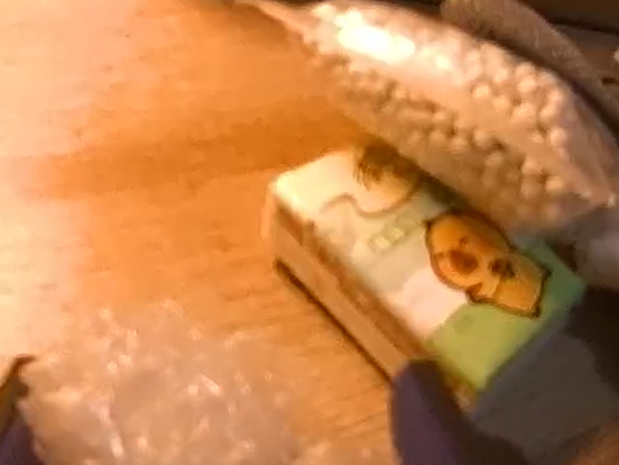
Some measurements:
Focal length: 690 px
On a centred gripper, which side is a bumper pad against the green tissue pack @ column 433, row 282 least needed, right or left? left
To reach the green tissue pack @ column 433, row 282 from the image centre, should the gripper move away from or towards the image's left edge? away from
